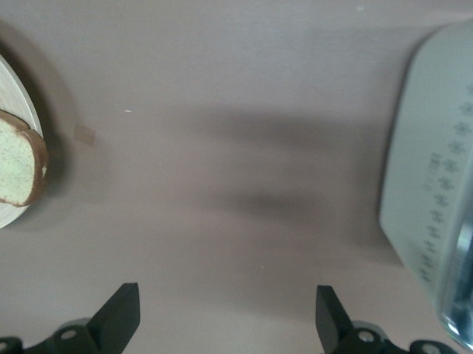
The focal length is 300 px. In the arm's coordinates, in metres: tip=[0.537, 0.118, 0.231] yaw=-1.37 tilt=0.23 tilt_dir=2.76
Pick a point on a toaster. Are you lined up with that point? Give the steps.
Toaster: at (439, 190)
Going straight down, the gripper lands at: (263, 174)
Offset right in the image ~ 0.146 m
Offset up in the image ~ 0.030 m (measured in the arm's xy plane; from this camera angle, the point appears below the landing spot)
Image right, in the arm's axes = (cos(yaw), sin(yaw)) = (cos(-1.37), sin(-1.37)) = (0.199, -0.980)
Image up, in the arm's axes = (-sin(yaw), cos(yaw)) = (0.980, 0.199)
Move = offset right * image right + offset up * image up = 0.146 * (0.199, -0.980) + 0.030 * (0.980, 0.199) = (0.058, -0.137) m
Target = tip + move = (0.537, 0.118) + (0.058, -0.137) = (0.595, -0.019) m
Length of the move = sqrt(0.058**2 + (-0.137)**2) = 0.149 m
Lined up (within 0.02 m)? 0.149 >= 0.02, so no
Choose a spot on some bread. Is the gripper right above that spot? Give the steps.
Bread: at (19, 170)
Going straight down, the gripper lands at: (263, 174)
Offset right in the image ~ -0.300 m
Offset up in the image ~ 0.013 m
Image right, in the arm's axes = (cos(yaw), sin(yaw)) = (cos(-1.37), sin(-1.37)) = (0.199, -0.980)
Image up, in the arm's axes = (-sin(yaw), cos(yaw)) = (0.980, 0.199)
Move = offset right * image right + offset up * image up = -0.300 * (0.199, -0.980) + 0.013 * (0.980, 0.199) = (-0.047, 0.297) m
Target = tip + move = (0.537, 0.118) + (-0.047, 0.297) = (0.490, 0.415) m
Length of the move = sqrt((-0.047)**2 + 0.297**2) = 0.301 m
Lined up (within 0.02 m)? 0.301 >= 0.02, so no
